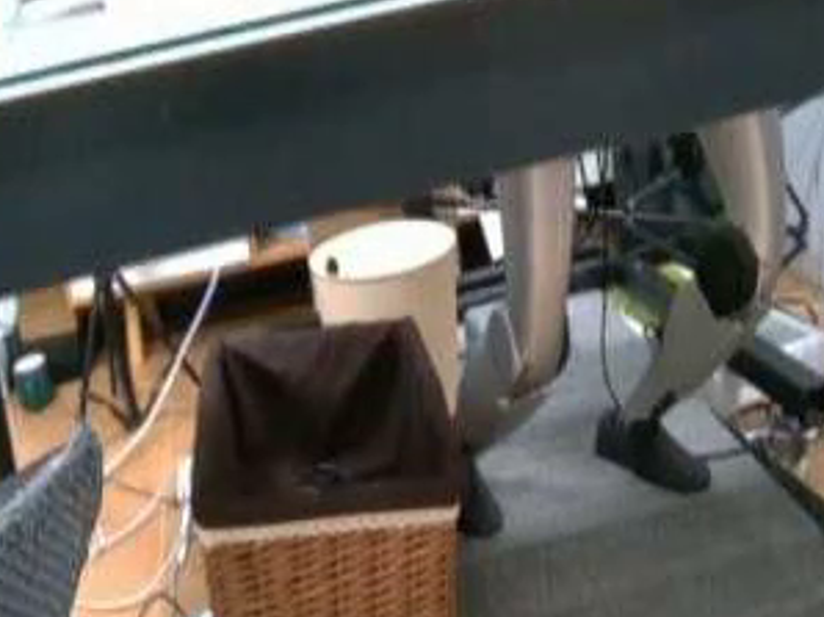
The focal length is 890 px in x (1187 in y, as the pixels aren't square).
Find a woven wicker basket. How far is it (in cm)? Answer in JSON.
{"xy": [335, 601], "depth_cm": 106.9}
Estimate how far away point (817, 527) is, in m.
1.24
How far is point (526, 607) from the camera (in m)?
1.20
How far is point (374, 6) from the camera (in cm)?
23.9
